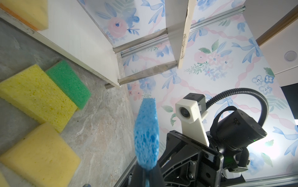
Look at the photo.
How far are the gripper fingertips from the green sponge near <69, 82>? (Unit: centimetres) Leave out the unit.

28.5

